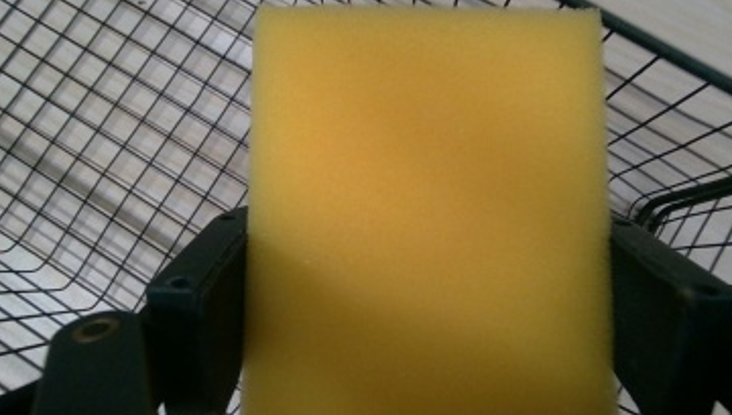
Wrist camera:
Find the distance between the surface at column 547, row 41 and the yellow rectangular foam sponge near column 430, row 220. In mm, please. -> Estimated: 40 mm.
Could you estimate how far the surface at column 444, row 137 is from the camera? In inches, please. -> I'd estimate 3.1 in.
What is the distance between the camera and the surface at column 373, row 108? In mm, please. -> Approximately 80 mm.
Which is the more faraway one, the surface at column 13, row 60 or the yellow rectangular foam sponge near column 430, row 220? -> The surface at column 13, row 60 is the farther one.
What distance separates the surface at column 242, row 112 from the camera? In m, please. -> That's 0.177 m.
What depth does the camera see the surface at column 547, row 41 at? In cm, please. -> 8.0 cm.
